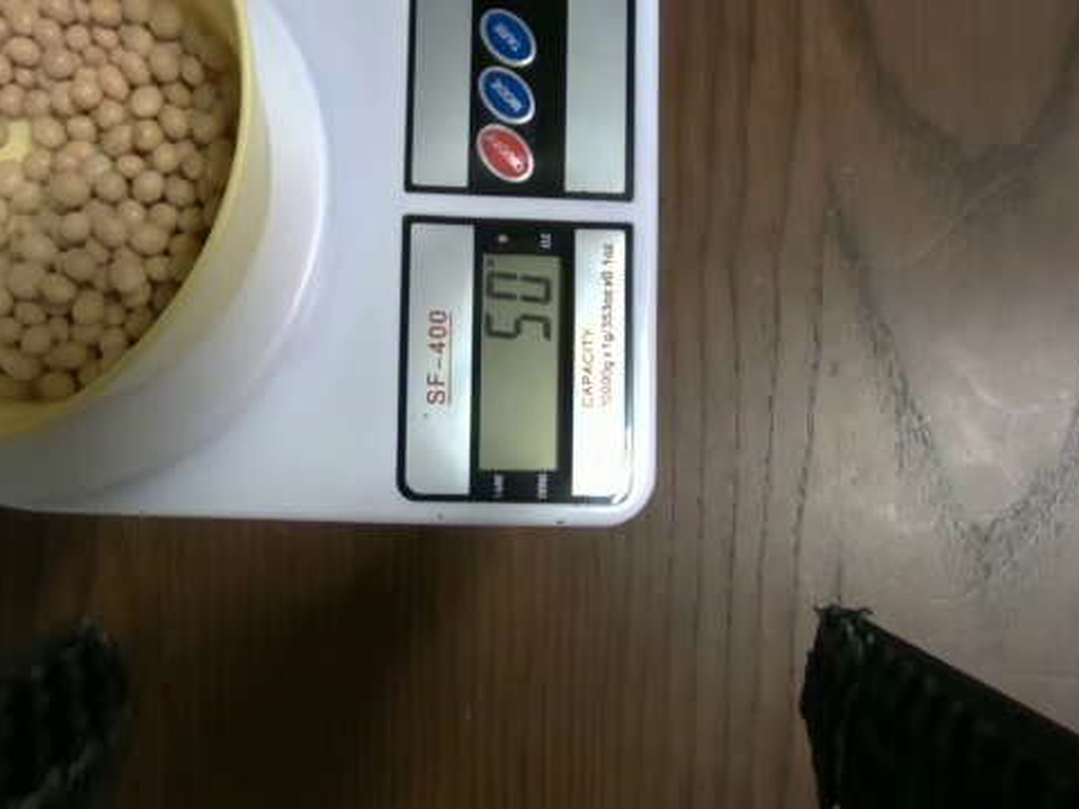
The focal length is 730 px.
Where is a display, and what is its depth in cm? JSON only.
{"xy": [520, 277], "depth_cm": 17.6}
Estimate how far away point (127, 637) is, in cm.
19.5
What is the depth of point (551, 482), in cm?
17.4
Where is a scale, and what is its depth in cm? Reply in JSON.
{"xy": [414, 385], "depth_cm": 17.4}
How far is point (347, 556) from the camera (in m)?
0.19
